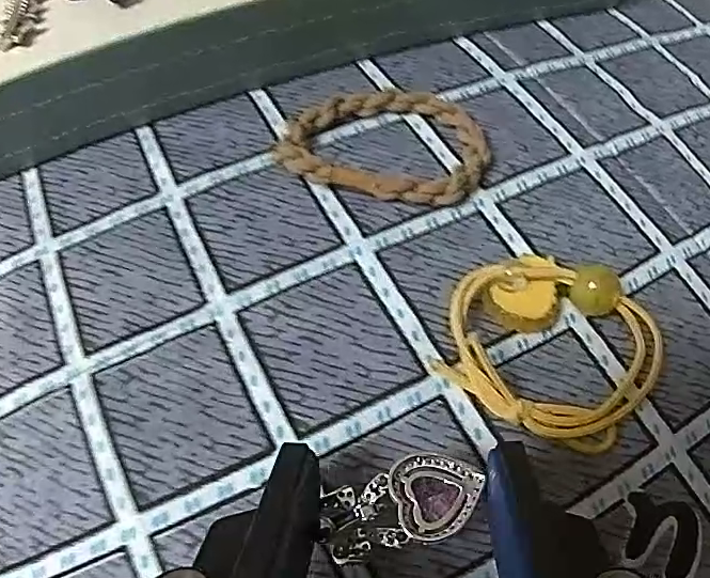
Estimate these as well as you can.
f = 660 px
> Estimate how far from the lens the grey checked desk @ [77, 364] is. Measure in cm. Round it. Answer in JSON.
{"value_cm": 15}
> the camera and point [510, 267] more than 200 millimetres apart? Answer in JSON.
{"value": false}
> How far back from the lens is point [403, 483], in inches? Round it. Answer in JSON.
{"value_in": 5}
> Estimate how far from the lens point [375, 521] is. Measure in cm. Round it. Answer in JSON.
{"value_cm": 13}
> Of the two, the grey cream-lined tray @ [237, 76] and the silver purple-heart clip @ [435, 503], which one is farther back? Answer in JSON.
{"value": "grey cream-lined tray"}
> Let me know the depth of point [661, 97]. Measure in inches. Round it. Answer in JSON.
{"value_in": 9}
